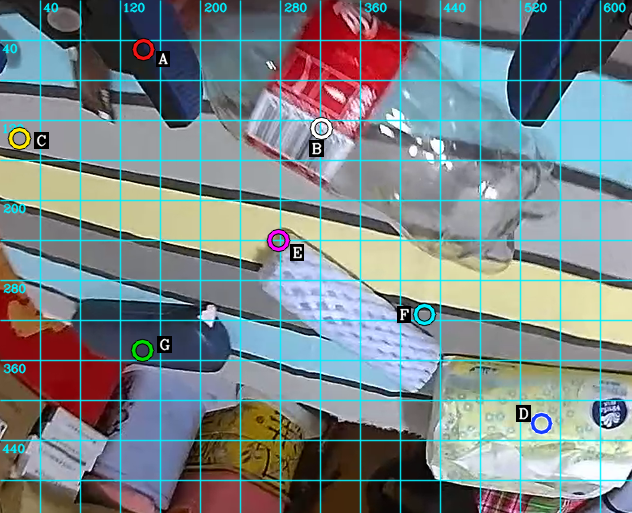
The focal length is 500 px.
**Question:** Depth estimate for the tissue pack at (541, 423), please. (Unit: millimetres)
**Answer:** The tissue pack at (541, 423) lies at roughly 244 mm from the camera.

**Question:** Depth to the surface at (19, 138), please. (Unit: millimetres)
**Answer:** The distance from the camera to the surface at (19, 138) is 270 mm.

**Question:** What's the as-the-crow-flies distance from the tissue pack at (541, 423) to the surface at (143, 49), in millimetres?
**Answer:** The surface at (143, 49) lies at a distance from the tissue pack at (541, 423) of about 259 mm.

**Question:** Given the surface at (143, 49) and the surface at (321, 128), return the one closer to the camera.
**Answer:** Of the surface at (143, 49) and the surface at (321, 128), the lower depth value goes to the surface at (143, 49).

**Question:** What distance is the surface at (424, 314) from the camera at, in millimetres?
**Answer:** The camera depth at the surface at (424, 314) is 272 mm.

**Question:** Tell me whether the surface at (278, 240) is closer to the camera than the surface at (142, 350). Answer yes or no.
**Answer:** yes

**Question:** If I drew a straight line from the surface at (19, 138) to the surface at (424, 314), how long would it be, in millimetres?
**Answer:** Going straight from the surface at (19, 138) to the surface at (424, 314) covers 269 mm.

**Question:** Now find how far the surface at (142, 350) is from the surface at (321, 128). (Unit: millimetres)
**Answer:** The distance separating the surface at (321, 128) and the surface at (142, 350) is roughly 275 mm.

